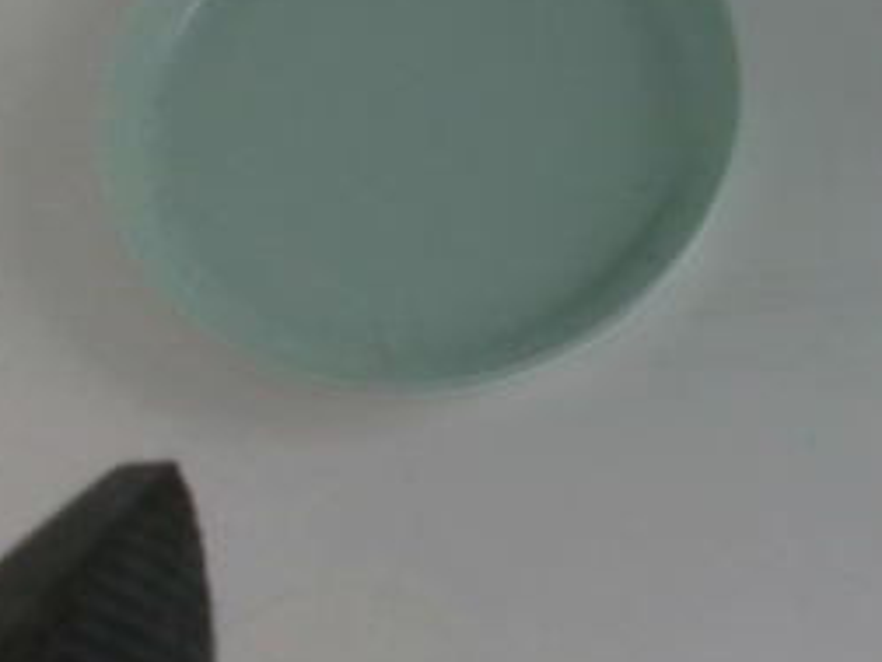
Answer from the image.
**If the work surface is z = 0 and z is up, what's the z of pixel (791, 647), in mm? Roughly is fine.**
0mm.

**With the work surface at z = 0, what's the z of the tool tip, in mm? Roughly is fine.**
296mm.

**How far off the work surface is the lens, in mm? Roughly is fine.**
413mm.

